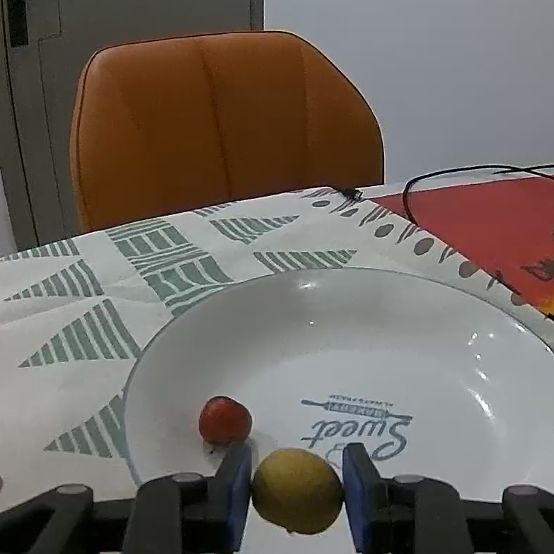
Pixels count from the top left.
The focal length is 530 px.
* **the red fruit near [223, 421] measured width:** 24 millimetres.
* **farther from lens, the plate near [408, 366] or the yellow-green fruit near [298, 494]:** The plate.
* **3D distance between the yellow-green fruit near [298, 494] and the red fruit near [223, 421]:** 106 millimetres.
